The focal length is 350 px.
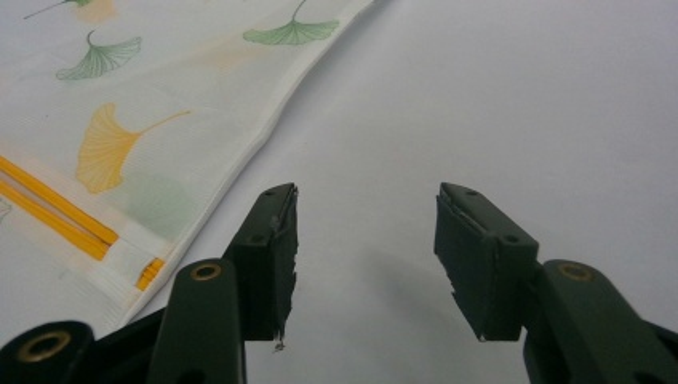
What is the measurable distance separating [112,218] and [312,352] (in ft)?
0.349

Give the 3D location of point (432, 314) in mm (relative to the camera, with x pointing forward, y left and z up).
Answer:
(118, -32, -42)

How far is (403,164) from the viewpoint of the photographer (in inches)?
6.10

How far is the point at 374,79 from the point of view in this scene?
189 mm

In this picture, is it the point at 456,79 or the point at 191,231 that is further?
the point at 456,79

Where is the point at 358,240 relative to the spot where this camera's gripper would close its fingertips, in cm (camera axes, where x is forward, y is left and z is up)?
(2.4, 0.1, -1.3)

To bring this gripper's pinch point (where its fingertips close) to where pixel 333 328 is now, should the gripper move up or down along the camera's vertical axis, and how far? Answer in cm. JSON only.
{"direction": "down", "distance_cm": 4.1}

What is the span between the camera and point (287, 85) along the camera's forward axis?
192 millimetres

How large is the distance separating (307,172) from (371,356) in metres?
0.081

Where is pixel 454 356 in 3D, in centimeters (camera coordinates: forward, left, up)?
(11.1, -3.7, -5.3)

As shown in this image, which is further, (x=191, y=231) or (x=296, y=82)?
(x=296, y=82)

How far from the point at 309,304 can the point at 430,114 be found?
107mm

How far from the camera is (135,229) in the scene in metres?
0.147

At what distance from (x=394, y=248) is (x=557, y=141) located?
92 mm

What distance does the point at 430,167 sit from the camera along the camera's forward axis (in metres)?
0.153

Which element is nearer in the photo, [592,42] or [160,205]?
[160,205]

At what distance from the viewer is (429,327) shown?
116 mm

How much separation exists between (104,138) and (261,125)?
0.084 metres

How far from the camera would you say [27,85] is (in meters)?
0.216

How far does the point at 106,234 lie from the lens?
14.8cm

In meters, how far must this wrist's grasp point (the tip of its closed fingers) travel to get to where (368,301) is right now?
0.034

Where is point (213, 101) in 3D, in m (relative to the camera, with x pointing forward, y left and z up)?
(0.190, 0.069, 0.049)

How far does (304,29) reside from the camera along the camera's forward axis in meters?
0.222

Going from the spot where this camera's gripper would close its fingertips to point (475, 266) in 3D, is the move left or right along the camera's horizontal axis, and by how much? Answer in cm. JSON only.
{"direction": "right", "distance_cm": 2.1}

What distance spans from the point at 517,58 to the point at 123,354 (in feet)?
0.698
